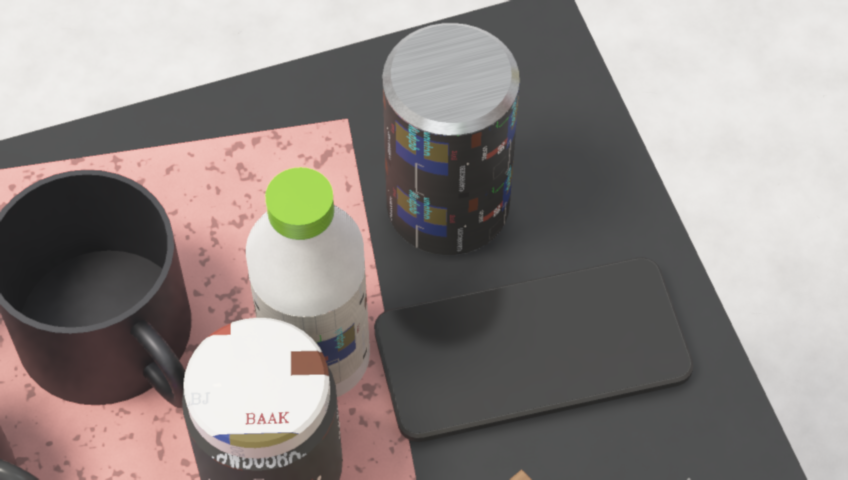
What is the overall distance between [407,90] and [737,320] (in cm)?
83.8

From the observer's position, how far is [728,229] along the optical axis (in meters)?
1.690

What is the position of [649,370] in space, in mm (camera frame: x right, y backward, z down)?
(114, -919, 66)

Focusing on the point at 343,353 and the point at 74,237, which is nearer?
the point at 343,353

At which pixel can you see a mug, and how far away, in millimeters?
(91,277), 951 millimeters

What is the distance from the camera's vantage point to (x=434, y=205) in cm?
91.6

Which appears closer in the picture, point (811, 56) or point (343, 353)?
point (343, 353)

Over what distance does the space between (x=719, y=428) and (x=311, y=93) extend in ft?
0.964

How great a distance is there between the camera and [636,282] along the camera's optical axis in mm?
945

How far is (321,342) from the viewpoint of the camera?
0.865 meters

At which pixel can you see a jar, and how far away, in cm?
[262,405], 81.0 cm

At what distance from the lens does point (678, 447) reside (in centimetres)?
90.7

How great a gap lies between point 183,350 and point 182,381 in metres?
0.070

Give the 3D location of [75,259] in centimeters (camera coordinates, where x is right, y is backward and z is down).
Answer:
(-18.3, -95.7, 1.0)

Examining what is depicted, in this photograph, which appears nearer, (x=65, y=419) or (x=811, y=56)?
(x=65, y=419)

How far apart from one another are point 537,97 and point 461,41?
140 mm

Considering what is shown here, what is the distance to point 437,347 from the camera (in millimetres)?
926

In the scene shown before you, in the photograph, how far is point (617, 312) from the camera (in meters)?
0.936

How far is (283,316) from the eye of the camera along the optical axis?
2.772ft
